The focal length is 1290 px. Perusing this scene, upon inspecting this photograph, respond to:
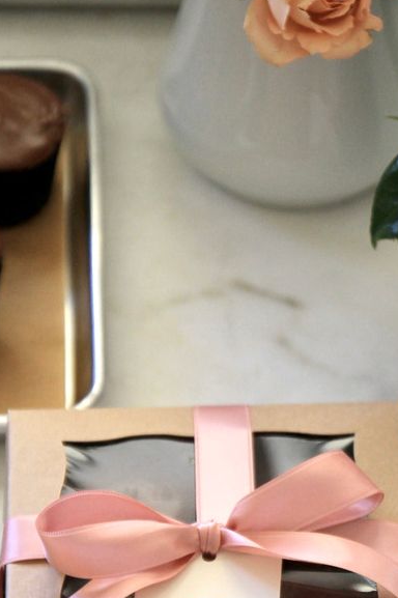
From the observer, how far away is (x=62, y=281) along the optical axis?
3.16ft

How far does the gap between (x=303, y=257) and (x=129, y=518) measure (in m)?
0.33

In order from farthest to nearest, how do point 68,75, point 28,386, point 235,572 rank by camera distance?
point 68,75
point 28,386
point 235,572

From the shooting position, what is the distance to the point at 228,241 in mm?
980

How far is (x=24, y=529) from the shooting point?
709mm

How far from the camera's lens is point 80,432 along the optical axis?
754 millimetres

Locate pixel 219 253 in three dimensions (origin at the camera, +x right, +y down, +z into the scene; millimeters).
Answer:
(15, -34, 974)

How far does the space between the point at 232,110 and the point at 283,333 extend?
0.16 metres

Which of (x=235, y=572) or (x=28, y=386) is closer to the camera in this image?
(x=235, y=572)

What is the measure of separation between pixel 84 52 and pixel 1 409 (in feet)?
1.21

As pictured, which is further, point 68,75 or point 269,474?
point 68,75

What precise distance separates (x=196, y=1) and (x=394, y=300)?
258mm

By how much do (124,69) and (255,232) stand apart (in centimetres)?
21

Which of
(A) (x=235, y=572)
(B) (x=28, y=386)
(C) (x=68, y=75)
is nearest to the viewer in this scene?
(A) (x=235, y=572)

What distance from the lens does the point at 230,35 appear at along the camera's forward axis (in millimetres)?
901

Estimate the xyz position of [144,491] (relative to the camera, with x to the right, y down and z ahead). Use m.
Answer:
(-0.03, 0.11, 0.73)

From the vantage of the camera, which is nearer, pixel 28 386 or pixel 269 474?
pixel 269 474

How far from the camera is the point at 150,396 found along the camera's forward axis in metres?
0.89

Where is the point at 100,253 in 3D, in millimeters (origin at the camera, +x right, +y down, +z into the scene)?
(-71, -33, 933)

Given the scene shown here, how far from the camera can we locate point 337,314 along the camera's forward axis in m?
0.94

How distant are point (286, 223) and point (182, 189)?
0.29 ft

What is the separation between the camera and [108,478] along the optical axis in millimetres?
736

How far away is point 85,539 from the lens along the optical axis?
2.23 feet
